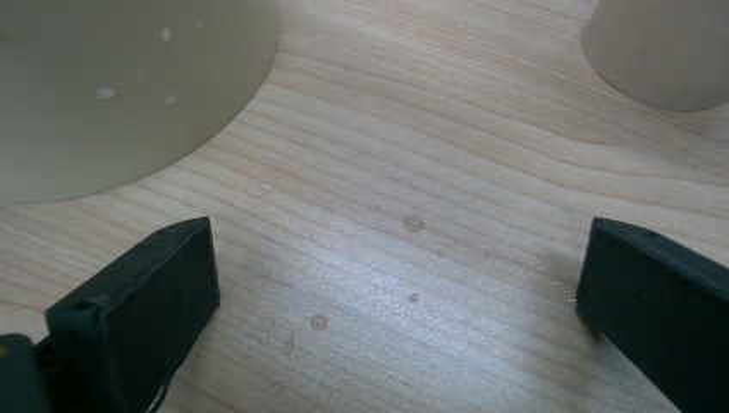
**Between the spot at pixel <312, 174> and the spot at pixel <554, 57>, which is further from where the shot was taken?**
The spot at pixel <554, 57>.

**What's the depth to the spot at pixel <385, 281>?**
9.9 cm.

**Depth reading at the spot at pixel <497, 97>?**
12.7 cm.

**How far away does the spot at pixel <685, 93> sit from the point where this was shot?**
11.7 cm.

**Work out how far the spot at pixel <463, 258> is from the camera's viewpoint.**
10.1 cm.

